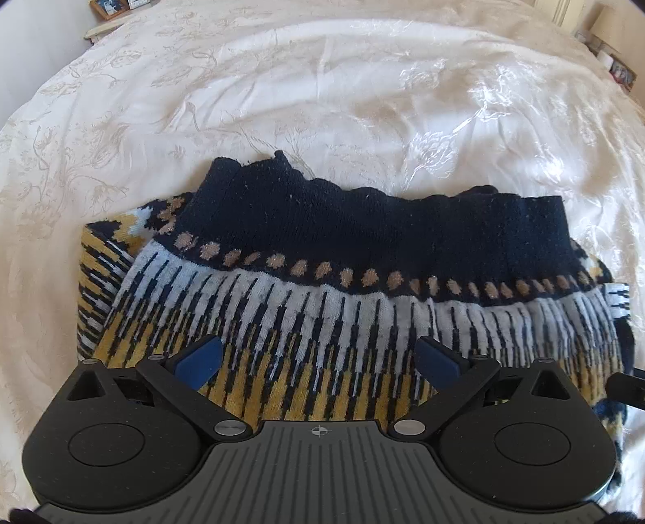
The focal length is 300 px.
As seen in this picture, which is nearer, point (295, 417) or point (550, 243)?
point (295, 417)

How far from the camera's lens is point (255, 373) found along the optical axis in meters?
0.150

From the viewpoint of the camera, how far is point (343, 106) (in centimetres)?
28.2

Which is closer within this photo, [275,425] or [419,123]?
[275,425]

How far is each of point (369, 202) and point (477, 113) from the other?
0.628ft

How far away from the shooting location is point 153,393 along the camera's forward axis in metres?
0.073

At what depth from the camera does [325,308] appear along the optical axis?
0.557 ft

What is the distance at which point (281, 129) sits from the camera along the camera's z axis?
243 millimetres

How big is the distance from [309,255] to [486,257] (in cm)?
12.6

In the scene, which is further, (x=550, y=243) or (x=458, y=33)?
(x=458, y=33)

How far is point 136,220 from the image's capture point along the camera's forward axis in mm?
194

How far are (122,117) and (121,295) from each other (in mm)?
251

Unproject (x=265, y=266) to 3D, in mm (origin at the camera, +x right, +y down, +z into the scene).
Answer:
(-34, 3, 181)

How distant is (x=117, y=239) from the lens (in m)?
0.179

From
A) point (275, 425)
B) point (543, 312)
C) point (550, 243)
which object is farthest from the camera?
point (550, 243)

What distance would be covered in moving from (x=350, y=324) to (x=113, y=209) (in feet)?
0.672

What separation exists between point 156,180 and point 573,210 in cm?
39.0

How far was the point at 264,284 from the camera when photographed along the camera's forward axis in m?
0.174

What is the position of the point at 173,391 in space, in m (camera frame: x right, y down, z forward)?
(-0.041, 0.036, 0.072)

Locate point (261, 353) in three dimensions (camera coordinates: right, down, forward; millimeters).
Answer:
(-32, 49, 154)

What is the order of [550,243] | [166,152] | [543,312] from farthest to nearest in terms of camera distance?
[166,152] → [550,243] → [543,312]

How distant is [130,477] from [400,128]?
0.972ft

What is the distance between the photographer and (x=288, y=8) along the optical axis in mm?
488
